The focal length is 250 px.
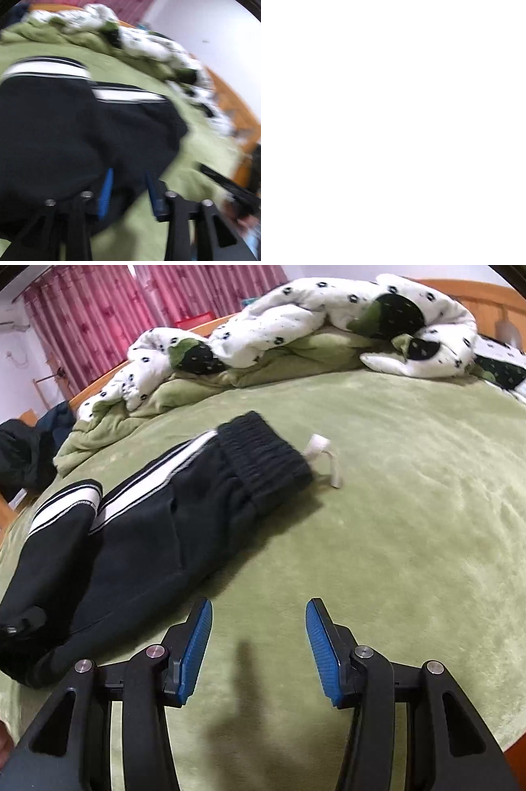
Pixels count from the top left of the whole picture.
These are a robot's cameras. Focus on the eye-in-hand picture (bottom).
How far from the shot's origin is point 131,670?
0.061 m

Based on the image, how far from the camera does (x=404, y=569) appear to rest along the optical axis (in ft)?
0.469

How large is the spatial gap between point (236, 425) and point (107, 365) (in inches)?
97.21

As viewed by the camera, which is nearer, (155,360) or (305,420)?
(305,420)

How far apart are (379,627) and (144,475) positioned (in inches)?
12.33

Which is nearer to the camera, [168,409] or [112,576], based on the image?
[112,576]

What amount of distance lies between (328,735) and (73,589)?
0.874 ft

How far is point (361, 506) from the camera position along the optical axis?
0.633 ft

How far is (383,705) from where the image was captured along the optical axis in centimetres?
4.8

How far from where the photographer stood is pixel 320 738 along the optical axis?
0.092m

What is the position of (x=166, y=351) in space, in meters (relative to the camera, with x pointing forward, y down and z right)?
(0.598, -0.561, -0.298)

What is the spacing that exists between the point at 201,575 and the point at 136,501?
15.6 cm

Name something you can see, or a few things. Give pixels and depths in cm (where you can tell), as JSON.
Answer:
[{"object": "white spotted quilt", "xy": [334, 318]}, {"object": "white drawstring", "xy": [319, 442], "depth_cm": 20.3}, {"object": "green bed cover", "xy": [414, 507], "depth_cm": 17.4}, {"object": "dark jacket", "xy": [5, 455]}]

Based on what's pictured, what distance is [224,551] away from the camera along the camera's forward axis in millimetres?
181

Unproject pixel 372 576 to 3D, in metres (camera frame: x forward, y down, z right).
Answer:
(0.148, 0.031, 0.071)

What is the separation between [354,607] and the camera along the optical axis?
0.454ft

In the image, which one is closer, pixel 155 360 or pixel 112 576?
pixel 112 576

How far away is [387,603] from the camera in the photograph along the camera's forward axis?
132mm
